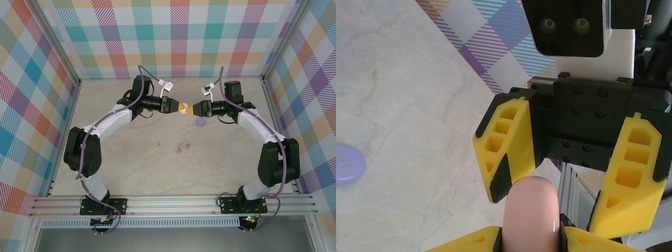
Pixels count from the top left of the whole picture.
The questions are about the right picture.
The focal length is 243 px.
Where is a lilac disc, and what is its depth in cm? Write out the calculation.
Pixel: (347, 164)
Endpoints: (350, 145), (350, 183)
Span in the image = 183 − 145 = 38 px
True span ≈ 4.3 cm
Distance = focal length × true span ÷ span in the image = 243 × 4.3 ÷ 38 = 27.5 cm
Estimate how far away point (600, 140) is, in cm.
17.2
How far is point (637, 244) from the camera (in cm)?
42.8
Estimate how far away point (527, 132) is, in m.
0.154
